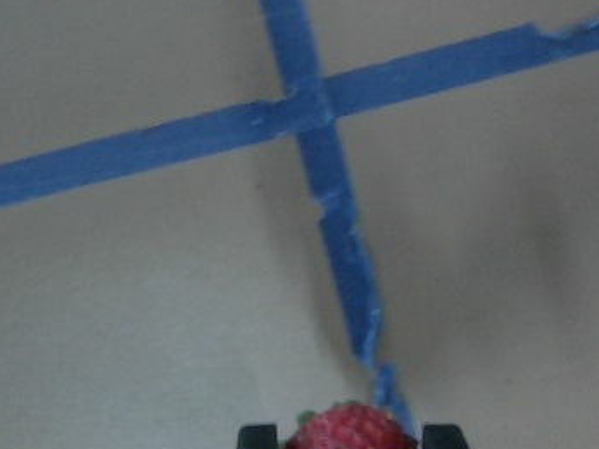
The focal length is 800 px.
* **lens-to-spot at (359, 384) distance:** 192 mm
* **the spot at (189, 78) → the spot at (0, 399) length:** 91 mm
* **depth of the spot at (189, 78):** 185 mm
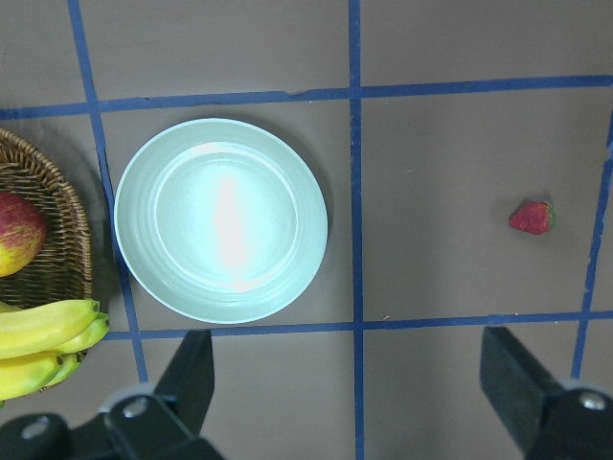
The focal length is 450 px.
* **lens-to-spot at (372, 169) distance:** 422 mm
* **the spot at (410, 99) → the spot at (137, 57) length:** 244 mm
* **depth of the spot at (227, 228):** 431 mm
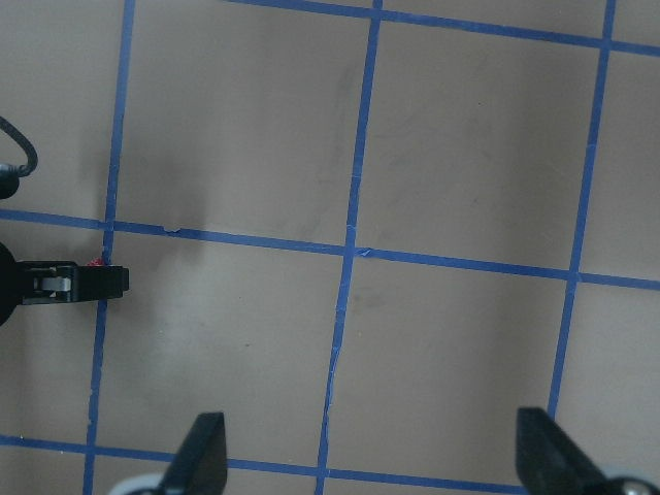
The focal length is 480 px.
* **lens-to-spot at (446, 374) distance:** 502 mm
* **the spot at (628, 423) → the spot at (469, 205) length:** 293 mm
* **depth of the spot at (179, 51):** 470 mm
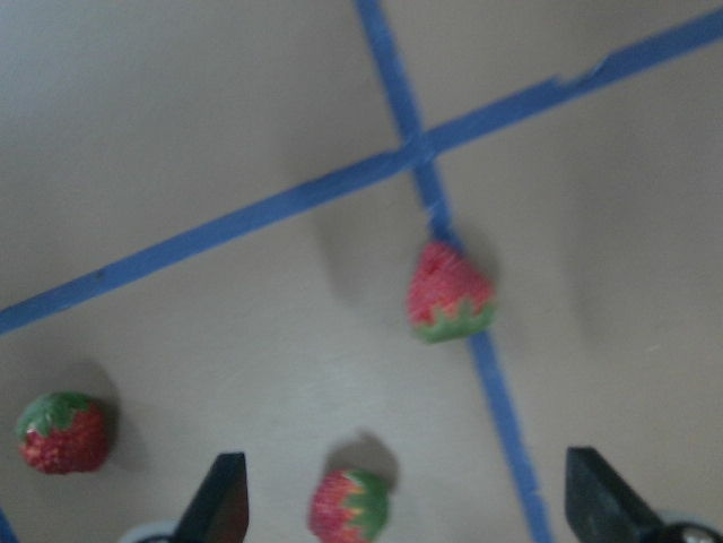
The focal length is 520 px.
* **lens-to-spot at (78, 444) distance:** 212 mm
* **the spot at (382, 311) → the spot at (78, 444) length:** 135 mm
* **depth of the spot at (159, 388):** 225 mm
